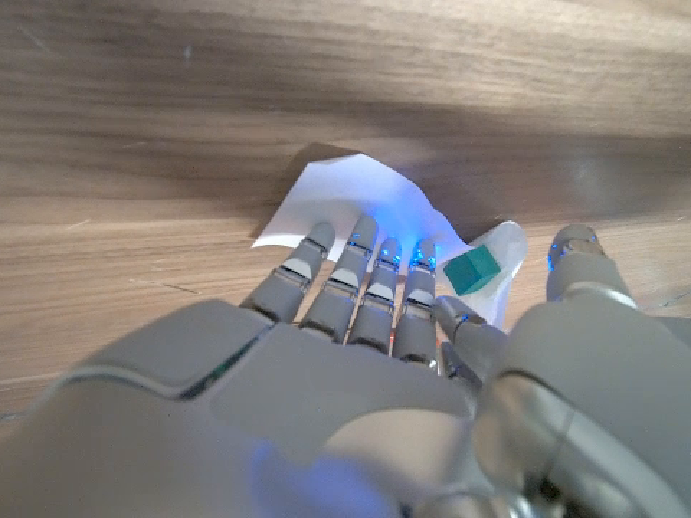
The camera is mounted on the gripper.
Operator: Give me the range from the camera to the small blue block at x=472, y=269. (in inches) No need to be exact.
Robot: About 6 in from the camera.
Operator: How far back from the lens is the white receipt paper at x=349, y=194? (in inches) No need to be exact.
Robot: The camera is 5 in from the white receipt paper at x=349, y=194.
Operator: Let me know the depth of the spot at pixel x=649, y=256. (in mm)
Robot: Somewhere near 209 mm.
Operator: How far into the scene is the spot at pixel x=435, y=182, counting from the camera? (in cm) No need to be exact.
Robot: About 14 cm from the camera.
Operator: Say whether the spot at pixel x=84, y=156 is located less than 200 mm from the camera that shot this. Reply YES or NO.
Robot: YES
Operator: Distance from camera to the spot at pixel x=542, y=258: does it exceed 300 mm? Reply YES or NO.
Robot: NO
